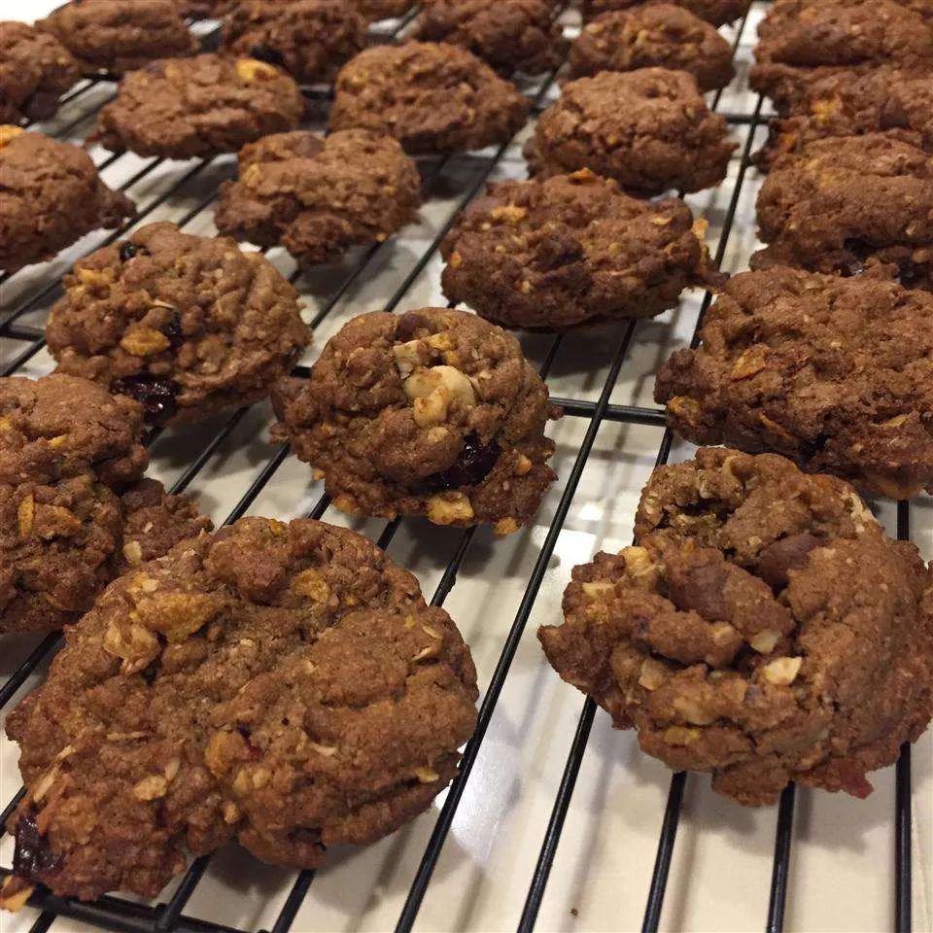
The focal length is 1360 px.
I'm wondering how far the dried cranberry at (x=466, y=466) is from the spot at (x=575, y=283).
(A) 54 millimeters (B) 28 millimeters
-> A
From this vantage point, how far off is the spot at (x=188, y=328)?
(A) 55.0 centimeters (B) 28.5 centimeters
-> B
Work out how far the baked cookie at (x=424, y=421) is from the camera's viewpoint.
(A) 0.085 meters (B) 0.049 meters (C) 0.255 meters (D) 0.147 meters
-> C
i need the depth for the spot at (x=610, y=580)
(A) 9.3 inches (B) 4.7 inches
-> A
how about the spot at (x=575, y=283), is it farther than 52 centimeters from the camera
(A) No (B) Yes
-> A
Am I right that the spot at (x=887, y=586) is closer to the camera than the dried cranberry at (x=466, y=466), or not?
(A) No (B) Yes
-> B
